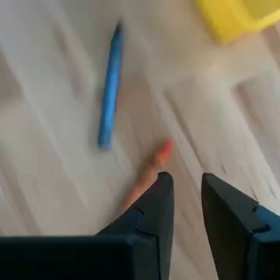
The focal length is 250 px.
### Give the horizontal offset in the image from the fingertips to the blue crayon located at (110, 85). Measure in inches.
Left by 2.0 inches

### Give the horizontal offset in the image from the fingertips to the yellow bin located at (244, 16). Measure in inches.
Right by 1.2 inches

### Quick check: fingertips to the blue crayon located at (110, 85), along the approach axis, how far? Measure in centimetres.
8.5 centimetres

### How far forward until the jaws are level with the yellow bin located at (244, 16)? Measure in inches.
2.1 inches

